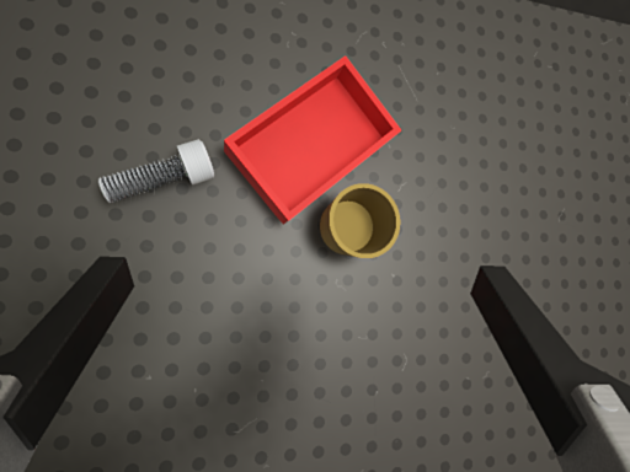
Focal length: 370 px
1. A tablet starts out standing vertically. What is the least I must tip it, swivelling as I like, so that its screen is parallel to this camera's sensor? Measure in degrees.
75
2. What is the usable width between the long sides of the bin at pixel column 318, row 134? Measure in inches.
2.1
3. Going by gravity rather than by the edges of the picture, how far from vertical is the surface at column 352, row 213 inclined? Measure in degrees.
90
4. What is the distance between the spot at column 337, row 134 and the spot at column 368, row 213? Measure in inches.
2.4
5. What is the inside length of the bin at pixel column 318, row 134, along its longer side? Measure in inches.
3.7
